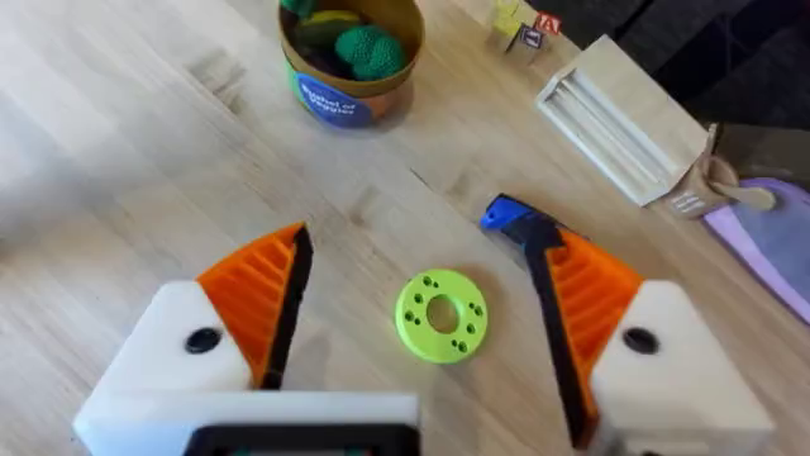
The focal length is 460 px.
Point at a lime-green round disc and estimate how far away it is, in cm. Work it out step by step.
Location: (441, 316)
Endpoints: (420, 274), (462, 359)
Size in pixels = √((462 − 420)² + (359 − 274)²) = 95 px
Actual size ≈ 8.7 cm
Depth = focal length × actual size ÷ size in pixels = 460 × 8.7 ÷ 95 = 42.1 cm
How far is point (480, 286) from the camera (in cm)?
47.5
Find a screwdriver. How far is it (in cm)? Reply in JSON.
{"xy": [518, 218], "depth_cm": 47.5}
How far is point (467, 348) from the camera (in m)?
0.430
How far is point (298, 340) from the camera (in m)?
0.415
